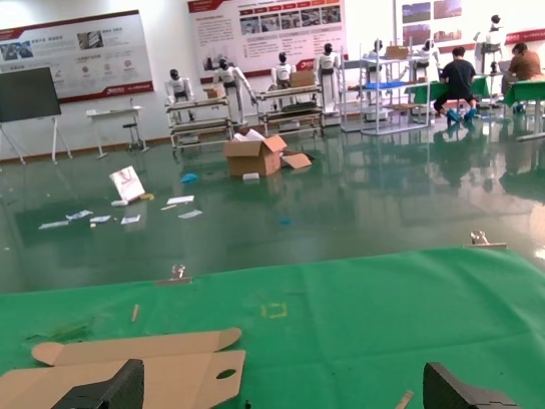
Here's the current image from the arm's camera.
[INFO] the spot at [372, 27] rearward offset from the spot at [327, 299]: 6.0 meters
[INFO] the spot at [380, 74] z distance from camera: 6.0 meters
[INFO] the spot at [217, 106] depth: 6.7 meters
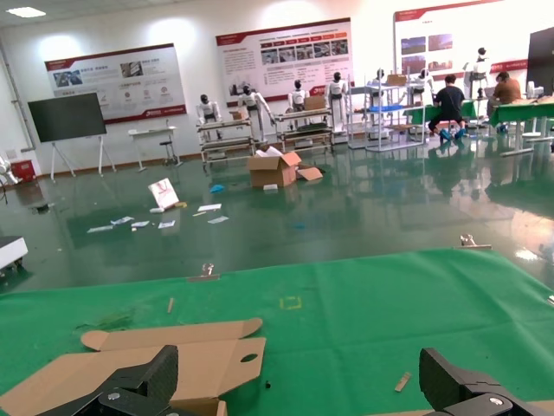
[INFO] the spot at [132, 107] z distance from camera: 6.5 meters
[INFO] the spot at [167, 25] depth: 6.3 meters
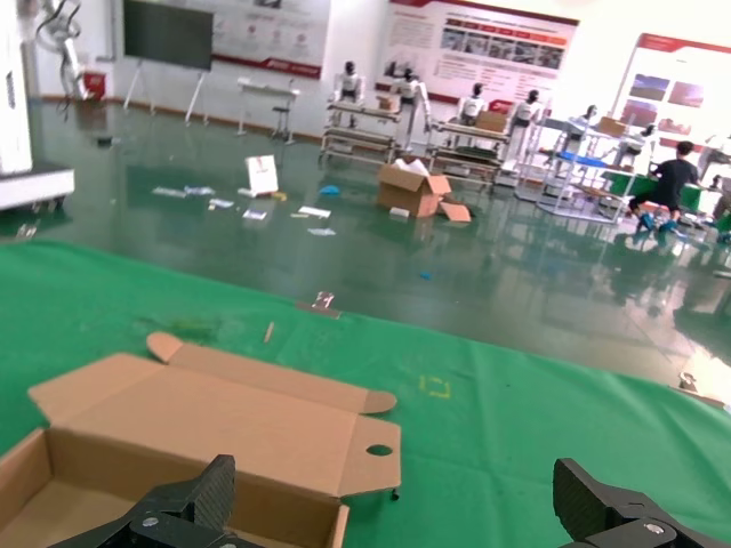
[INFO] the spot at [166, 291] z distance from camera: 0.7 meters
[INFO] the spot at [660, 56] depth: 5.8 meters
